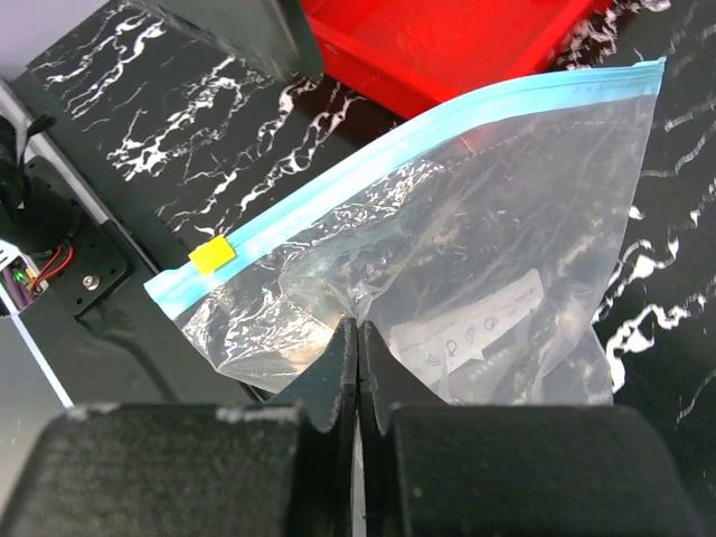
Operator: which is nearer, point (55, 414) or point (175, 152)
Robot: Pretty sure it's point (55, 414).
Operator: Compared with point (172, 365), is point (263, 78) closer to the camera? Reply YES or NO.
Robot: NO
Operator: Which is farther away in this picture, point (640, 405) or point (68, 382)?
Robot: Point (68, 382) is more distant.
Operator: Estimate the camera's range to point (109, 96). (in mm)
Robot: Point (109, 96) sits about 501 mm away.
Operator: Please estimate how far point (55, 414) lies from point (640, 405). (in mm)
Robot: Around 472 mm, point to point.
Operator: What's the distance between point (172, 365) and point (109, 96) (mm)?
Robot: About 336 mm.
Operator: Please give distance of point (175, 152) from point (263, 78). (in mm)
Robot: 124 mm or so.
